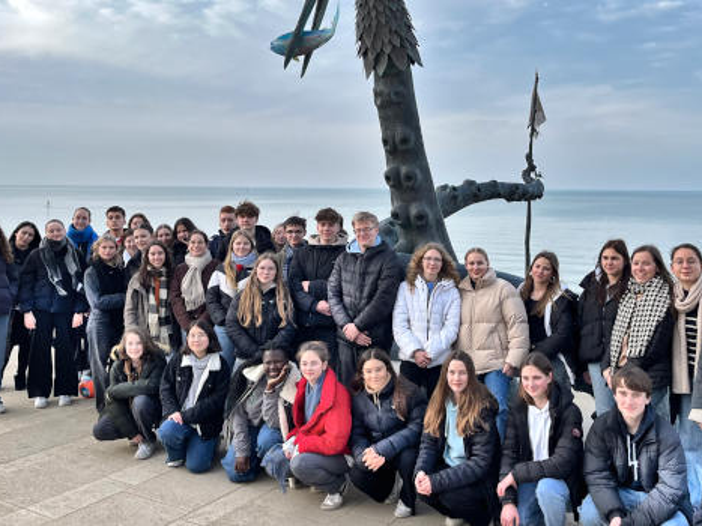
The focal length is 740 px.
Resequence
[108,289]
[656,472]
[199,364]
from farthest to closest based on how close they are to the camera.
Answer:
[108,289] → [199,364] → [656,472]

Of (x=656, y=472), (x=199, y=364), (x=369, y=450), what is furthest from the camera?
(x=199, y=364)

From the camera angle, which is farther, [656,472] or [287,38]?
[287,38]

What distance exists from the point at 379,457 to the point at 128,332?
2036mm

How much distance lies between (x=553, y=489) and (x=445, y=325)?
1.29 m

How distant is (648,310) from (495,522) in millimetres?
1427

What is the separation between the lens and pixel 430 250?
462 centimetres

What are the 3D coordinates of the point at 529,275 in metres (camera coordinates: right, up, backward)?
(1.13, -0.08, -4.59)

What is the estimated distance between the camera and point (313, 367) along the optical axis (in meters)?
4.19

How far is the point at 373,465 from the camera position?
3987 millimetres

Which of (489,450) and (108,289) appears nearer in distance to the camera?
(489,450)

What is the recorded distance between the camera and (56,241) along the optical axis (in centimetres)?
607

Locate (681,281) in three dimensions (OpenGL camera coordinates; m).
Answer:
(1.81, -0.10, -3.95)

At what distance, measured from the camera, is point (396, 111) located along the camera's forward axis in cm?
682

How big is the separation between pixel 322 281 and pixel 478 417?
1.69 m

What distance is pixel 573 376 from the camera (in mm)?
4450

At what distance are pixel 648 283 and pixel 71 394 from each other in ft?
15.4

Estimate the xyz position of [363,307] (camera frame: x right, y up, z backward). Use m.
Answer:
(0.08, -0.29, -4.80)

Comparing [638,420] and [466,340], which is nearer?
[638,420]

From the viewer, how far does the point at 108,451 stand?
512 centimetres

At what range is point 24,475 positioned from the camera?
4.68m

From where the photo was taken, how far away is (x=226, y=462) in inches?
182

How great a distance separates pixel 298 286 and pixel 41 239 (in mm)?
2602
